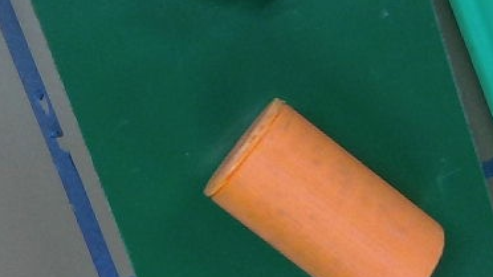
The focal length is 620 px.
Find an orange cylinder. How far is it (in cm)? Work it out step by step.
Location: (288, 180)
Opposite edges: (293, 261), (366, 167)
Apparent size = sqrt((366 - 293)**2 + (261 - 167)**2) = 119 px
Physical size ~ 4.5 cm
Depth = focal length * physical size / apparent size = 620 * 4.5 / 119 = 23.4 cm
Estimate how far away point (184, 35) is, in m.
0.242
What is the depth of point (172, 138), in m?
0.247
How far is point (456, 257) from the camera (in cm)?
25.3
